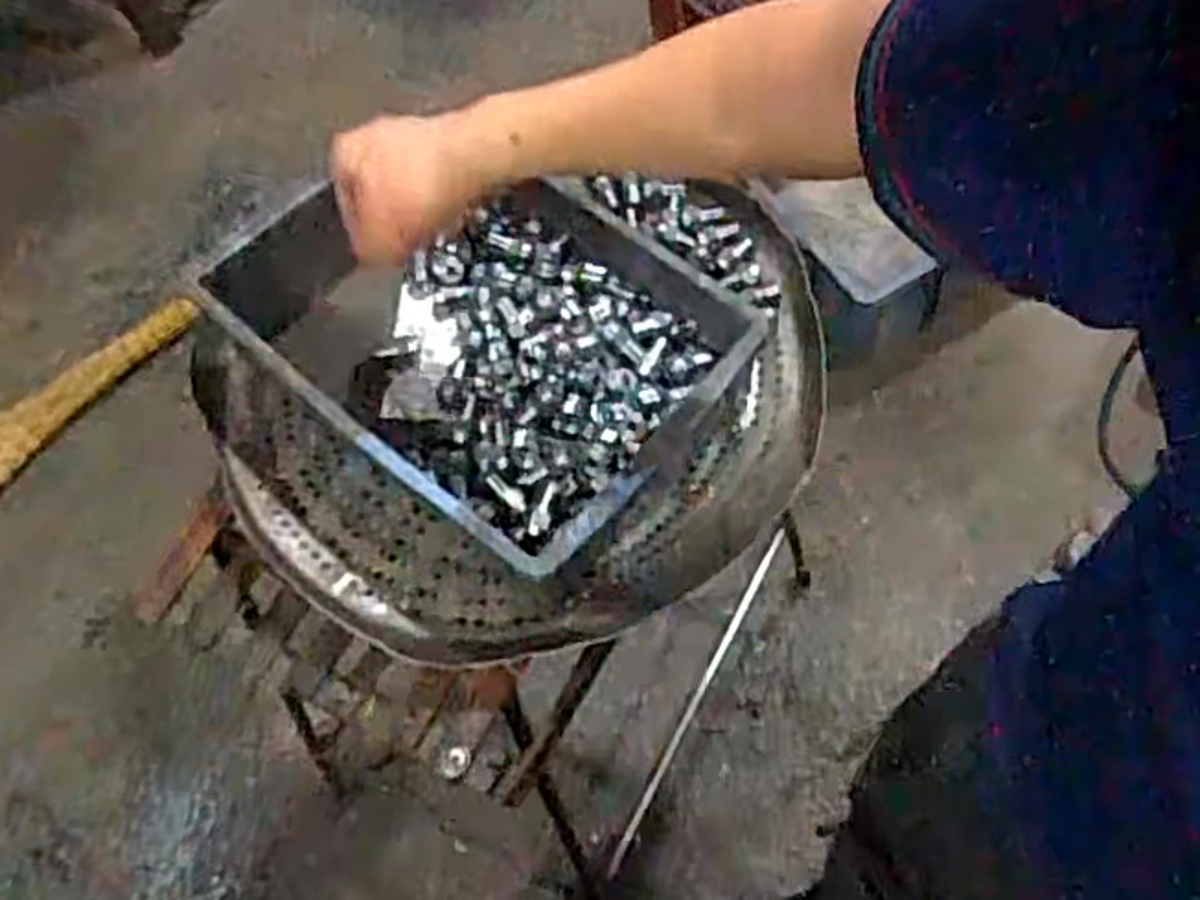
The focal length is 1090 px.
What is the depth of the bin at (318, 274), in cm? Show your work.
Edges: (309, 189), (671, 463)
True size ≈ 27.9 cm
Apparent size = √((671 - 309)² + (463 - 189)²) = 454 px
Depth = focal length × true size / apparent size = 1090 × 27.9 / 454 = 67.0 cm
